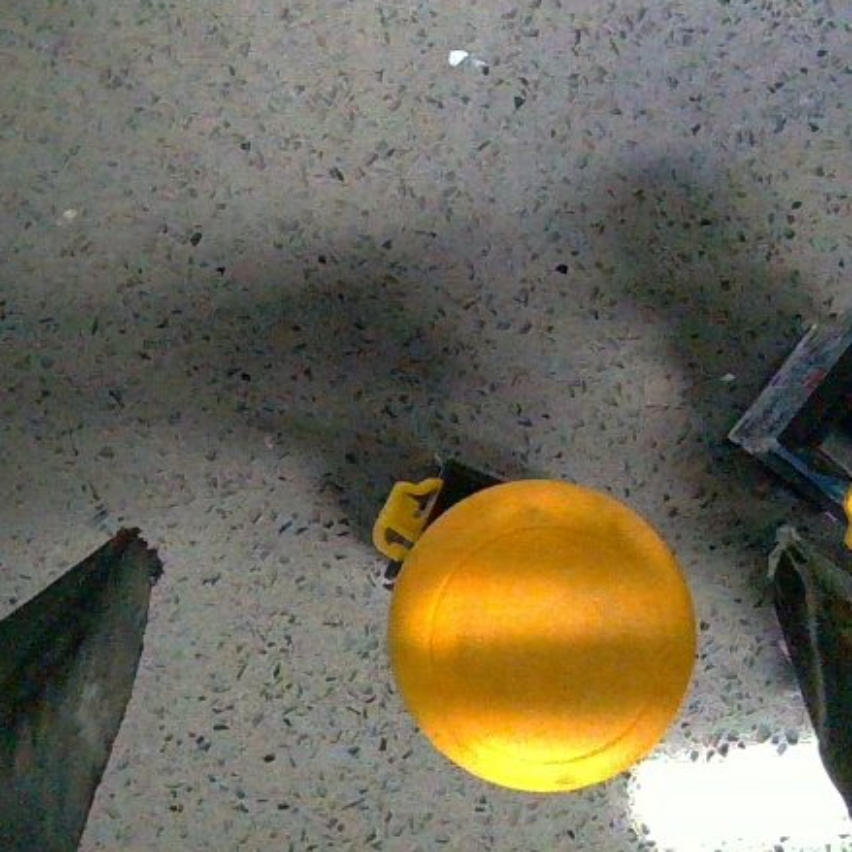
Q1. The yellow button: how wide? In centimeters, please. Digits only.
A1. 3.8

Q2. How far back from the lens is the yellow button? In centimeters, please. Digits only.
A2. 9.3

